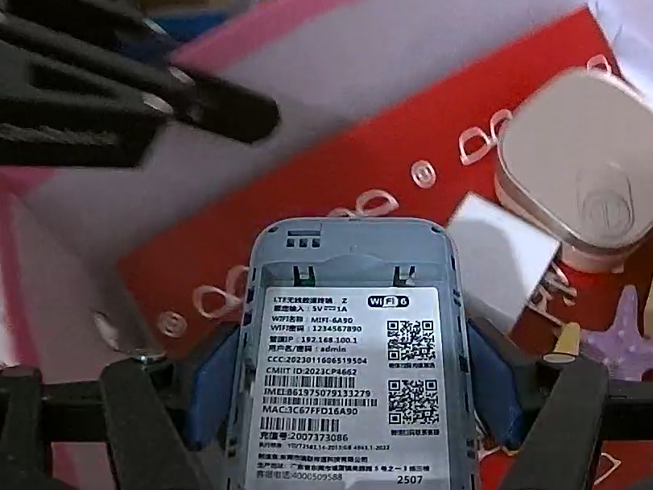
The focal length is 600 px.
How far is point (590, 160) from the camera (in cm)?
23.2
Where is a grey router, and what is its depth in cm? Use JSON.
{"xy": [348, 366], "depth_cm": 11.9}
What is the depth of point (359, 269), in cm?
13.5
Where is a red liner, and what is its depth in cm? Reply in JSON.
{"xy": [324, 197], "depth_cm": 25.5}
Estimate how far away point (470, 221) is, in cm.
23.4
